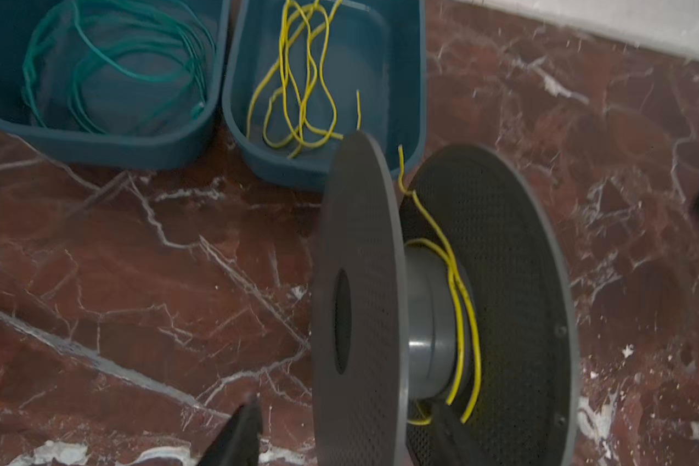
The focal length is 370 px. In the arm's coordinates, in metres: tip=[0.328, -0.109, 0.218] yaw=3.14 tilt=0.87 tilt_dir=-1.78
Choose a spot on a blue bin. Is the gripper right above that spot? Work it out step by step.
Blue bin: pixel (276, 166)
Spot straight below the gripper: (277, 393)
Error right in the picture ≈ -0.014 m
Error up in the picture ≈ 0.149 m
Picture right, in the arm's axes = (cos(yaw), sin(yaw)) = (cos(3.14), sin(3.14)) = (-1.000, 0.002)
Picture up, in the arm's axes = (-sin(yaw), cos(yaw)) = (-0.002, -1.000)
Move = error right × picture right + error up × picture up = -0.014 × (-1.000, 0.002) + 0.149 × (-0.002, -1.000) = (0.014, -0.149) m
Target = tip + move = (0.328, -0.109) + (0.014, -0.149) = (0.342, -0.258) m
Length of the move = √(0.014² + (-0.149)²) = 0.150 m
Lined up (within 0.02 m)? 0.150 ≥ 0.02, so no
